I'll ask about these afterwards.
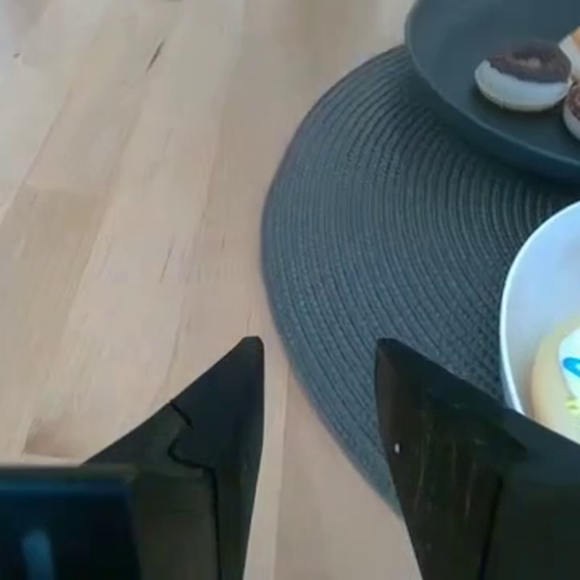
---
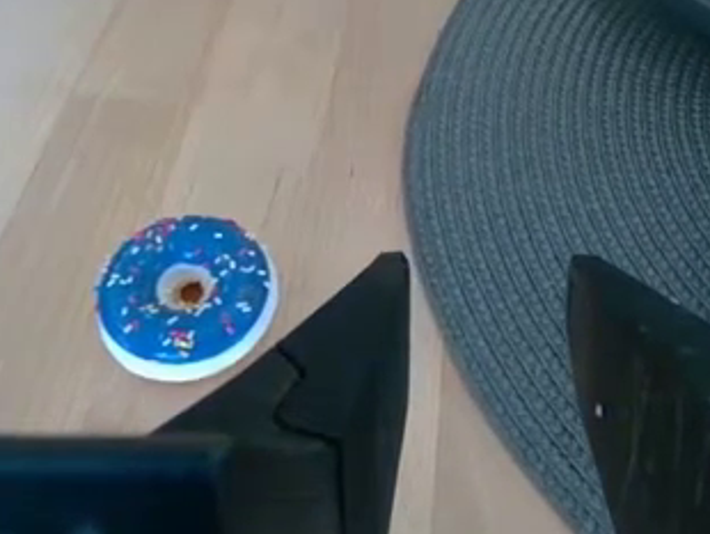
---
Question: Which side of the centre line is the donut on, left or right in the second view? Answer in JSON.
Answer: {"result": "left"}

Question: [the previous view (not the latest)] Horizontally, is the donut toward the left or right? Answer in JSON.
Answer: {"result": "right"}

